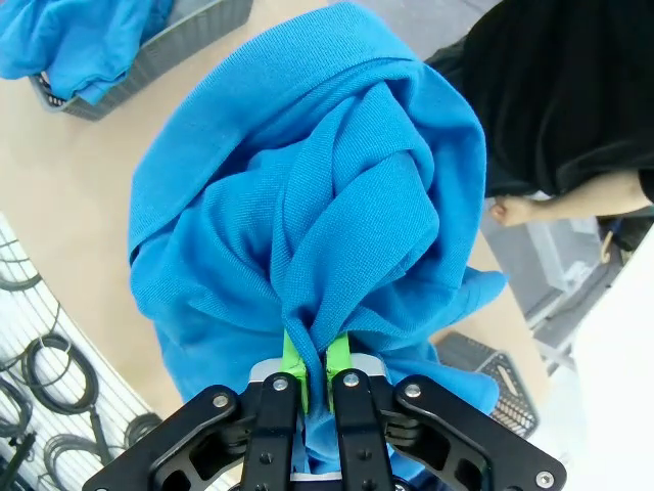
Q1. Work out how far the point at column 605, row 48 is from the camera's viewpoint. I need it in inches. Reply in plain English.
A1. From the viewpoint of this photo, the point at column 605, row 48 is 12 inches away.

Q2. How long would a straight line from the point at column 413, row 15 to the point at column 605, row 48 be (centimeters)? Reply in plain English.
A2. From the point at column 413, row 15 to the point at column 605, row 48 it is 132 centimeters.

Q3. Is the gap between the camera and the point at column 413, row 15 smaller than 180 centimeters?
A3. Yes

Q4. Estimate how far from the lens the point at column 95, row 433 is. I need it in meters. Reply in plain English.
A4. The point at column 95, row 433 lies at roughly 0.59 meters from the camera.

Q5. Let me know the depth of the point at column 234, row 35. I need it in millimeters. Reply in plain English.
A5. The camera sees the point at column 234, row 35 at a depth of 458 millimeters.

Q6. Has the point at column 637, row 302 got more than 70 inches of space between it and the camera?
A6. No

